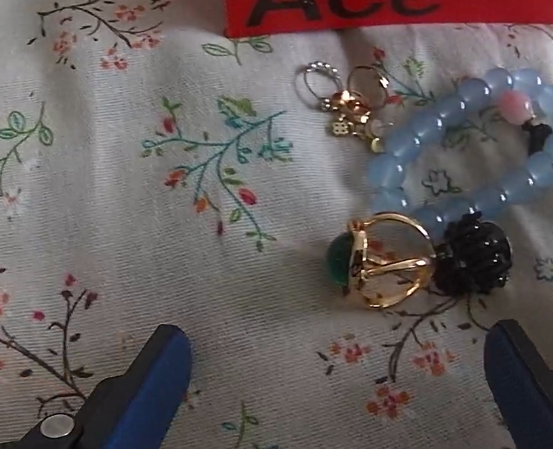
The surface at (271,209) and the surface at (523,246): distance in centimeters? No need to be exact. Return JSON. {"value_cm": 8}
The surface at (181,124) and the surface at (185,223): distance in centimeters? No need to be exact. Return JSON. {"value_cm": 3}
The surface at (268,410) and the surface at (261,22): distance in centimeters? No need to be exact. Return JSON. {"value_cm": 12}
